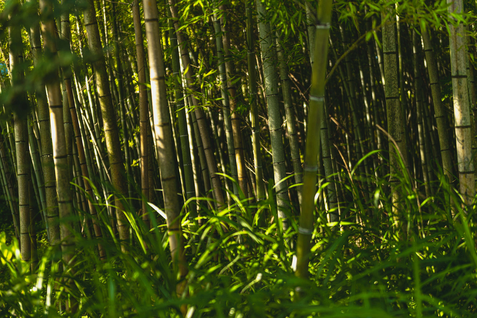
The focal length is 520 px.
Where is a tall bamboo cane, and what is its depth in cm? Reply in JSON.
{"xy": [21, 140], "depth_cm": 460.5}
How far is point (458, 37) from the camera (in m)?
4.217
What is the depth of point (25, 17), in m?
2.951
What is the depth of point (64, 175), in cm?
365.2
